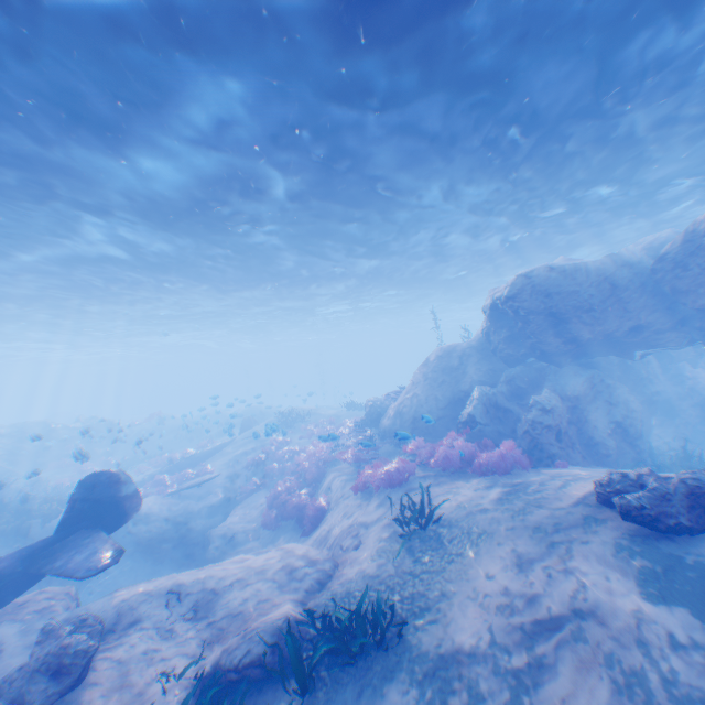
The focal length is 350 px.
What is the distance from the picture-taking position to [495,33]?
7.91m

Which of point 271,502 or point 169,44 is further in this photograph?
point 271,502

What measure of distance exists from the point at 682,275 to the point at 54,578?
25.3 metres

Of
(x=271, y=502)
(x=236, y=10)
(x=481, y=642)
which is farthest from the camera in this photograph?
(x=271, y=502)

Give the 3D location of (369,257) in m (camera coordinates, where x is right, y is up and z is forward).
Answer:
(1.11, 6.19, 22.89)

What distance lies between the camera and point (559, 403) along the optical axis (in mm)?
12578

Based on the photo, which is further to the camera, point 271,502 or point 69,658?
point 271,502

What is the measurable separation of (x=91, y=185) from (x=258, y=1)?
876 cm

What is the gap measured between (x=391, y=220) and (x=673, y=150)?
11.4 m

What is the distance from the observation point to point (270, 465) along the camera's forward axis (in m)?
20.4

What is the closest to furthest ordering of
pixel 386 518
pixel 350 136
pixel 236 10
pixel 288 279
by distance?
1. pixel 236 10
2. pixel 386 518
3. pixel 350 136
4. pixel 288 279

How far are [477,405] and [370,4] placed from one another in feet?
39.2

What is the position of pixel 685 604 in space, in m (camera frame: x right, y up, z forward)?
(4.83, -3.65, 5.11)

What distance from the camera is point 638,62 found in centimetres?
920

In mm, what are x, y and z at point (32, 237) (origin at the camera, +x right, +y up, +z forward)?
(-13660, 4914, 15047)

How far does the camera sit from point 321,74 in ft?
27.8

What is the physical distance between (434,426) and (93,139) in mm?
15390

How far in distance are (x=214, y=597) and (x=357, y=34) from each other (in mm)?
13081

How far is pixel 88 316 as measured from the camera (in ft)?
100

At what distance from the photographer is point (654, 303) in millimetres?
12414

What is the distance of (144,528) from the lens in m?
16.2

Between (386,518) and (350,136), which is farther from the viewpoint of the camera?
(350,136)

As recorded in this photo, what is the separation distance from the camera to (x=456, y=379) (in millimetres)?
16172
